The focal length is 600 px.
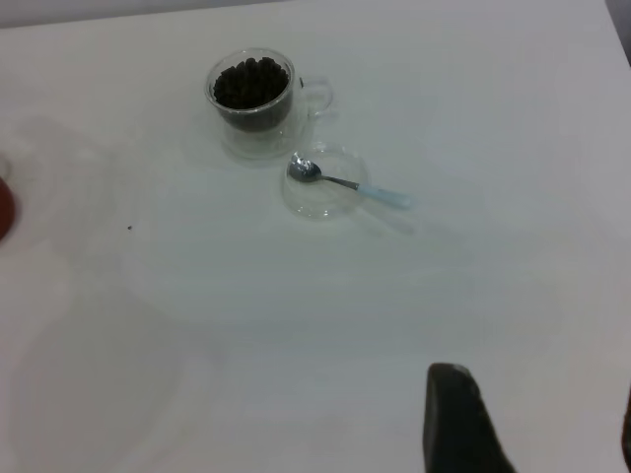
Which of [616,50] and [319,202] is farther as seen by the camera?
[616,50]

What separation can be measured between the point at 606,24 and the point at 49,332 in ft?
2.111

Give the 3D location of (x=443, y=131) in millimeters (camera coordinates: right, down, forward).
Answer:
(132, -111, 600)

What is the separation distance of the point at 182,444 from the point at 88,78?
44.6 cm

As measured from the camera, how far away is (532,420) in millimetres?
448

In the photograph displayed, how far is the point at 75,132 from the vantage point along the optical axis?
657 millimetres

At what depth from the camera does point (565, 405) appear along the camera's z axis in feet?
1.480

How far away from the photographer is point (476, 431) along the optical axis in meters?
0.097

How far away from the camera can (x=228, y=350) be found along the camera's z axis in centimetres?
50.4

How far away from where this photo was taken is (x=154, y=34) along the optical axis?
2.389ft

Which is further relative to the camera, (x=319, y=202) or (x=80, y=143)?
(x=80, y=143)

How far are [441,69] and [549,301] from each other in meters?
0.283

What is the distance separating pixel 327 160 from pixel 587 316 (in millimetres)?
273

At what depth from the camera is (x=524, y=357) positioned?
473 mm

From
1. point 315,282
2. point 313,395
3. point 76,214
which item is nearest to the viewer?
point 313,395

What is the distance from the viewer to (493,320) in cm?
49.2

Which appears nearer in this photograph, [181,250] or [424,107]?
[181,250]

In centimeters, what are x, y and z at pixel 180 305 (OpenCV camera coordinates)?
(-11.5, 5.6, 53.2)

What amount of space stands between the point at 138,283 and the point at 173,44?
31.8 centimetres

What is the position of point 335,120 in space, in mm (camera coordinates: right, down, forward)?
(26, -127, 624)

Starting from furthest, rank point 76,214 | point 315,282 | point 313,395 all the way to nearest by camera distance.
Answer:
point 76,214
point 315,282
point 313,395

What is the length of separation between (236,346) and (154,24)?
1.454 ft

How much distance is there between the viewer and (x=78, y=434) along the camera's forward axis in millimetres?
483
